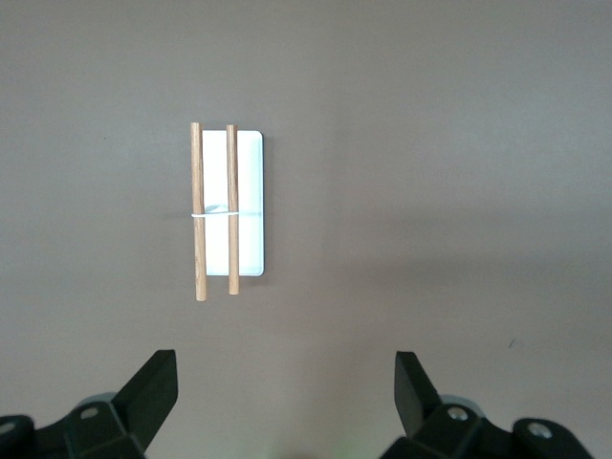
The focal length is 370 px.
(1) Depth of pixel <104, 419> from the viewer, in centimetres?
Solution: 10.7 cm
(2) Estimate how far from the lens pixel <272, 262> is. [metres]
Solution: 0.642 m
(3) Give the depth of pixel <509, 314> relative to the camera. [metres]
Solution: 0.656 m
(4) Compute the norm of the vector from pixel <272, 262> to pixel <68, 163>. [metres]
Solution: 0.379 m
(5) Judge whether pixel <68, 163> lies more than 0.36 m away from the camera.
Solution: Yes
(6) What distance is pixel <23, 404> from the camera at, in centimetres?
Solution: 68.1 cm
